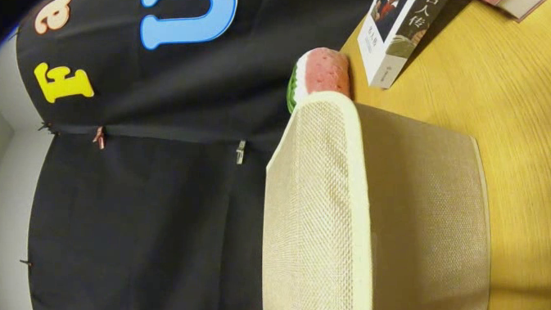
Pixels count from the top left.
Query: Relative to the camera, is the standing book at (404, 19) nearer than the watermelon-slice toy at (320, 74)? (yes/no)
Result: yes
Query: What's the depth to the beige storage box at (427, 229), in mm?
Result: ~163 millimeters
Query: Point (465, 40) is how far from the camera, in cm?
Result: ~24.5 centimeters
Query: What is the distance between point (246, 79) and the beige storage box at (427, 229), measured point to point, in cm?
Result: ~85.4 centimeters
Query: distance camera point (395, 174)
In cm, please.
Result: ~17.4 centimeters
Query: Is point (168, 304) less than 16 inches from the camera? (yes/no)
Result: no
